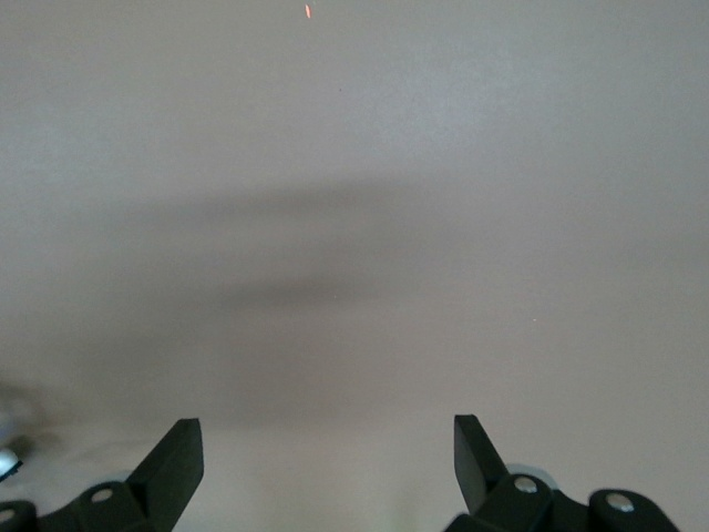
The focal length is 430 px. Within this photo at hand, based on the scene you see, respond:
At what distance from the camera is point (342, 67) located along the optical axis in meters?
0.438

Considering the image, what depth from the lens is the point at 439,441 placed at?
55.2 cm

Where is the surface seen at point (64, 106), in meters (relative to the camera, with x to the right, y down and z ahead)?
(-0.319, -0.176, 0.463)

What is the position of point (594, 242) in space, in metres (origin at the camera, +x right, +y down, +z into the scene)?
(0.263, -0.028, 0.472)

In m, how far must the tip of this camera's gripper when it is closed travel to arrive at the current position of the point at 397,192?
0.342

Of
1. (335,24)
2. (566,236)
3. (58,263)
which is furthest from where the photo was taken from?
(58,263)

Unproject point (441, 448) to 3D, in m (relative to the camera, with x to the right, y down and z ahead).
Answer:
(0.109, 0.235, 0.555)

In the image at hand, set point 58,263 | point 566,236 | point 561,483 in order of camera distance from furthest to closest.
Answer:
point 561,483 → point 58,263 → point 566,236

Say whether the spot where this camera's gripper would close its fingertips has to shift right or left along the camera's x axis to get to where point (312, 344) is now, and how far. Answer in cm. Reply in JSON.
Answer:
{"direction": "left", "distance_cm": 4.3}

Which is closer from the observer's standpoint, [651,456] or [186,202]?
[186,202]

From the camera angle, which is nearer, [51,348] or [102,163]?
[102,163]

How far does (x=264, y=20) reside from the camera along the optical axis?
1.412 feet

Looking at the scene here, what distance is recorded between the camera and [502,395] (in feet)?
1.737

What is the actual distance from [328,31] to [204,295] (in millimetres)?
324

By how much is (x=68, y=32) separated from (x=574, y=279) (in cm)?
60.8

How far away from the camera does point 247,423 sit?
22.07 inches

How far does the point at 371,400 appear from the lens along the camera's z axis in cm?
54.1

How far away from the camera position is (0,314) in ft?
1.760

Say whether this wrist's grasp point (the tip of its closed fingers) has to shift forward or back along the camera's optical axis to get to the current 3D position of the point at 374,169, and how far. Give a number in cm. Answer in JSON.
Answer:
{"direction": "forward", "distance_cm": 30.0}

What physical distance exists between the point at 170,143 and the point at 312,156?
0.159m

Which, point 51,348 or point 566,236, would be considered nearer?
point 566,236

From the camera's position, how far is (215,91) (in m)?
0.451

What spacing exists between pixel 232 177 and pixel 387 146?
0.174 meters

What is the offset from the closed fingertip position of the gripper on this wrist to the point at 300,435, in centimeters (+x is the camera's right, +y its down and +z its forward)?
(-6.3, 16.0, 39.7)

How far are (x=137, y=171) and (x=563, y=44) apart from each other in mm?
468

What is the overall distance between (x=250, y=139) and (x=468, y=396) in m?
0.398

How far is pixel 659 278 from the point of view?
1.573ft
